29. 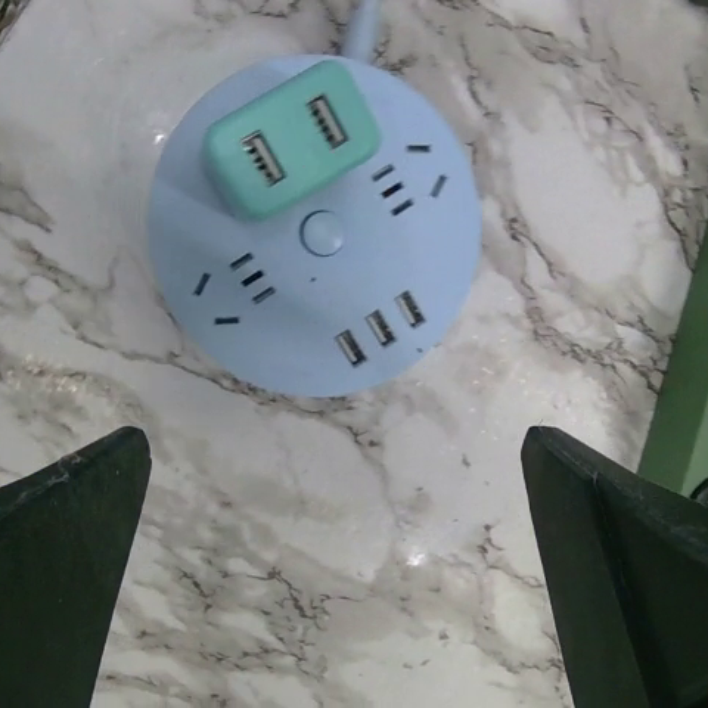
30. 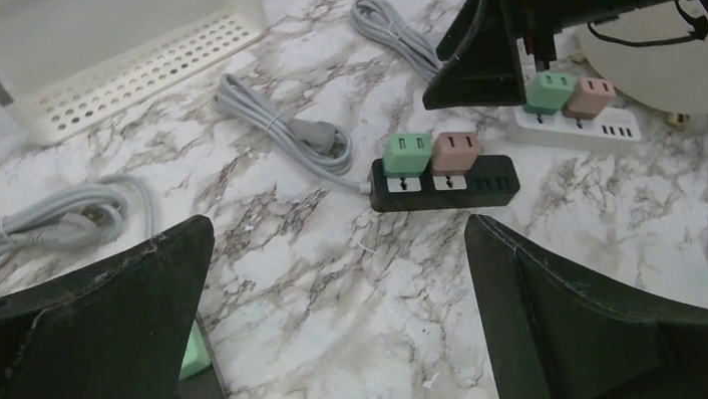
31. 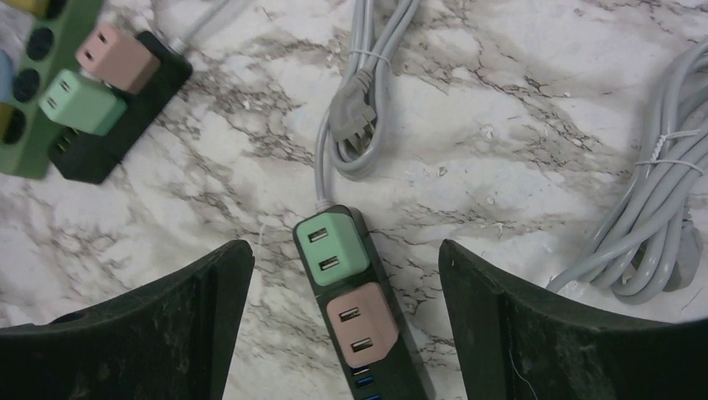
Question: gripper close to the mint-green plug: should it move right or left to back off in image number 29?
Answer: right

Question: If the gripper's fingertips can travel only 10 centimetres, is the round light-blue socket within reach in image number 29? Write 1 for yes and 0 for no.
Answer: 1

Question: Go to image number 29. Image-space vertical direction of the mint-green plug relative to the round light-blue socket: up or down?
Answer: up

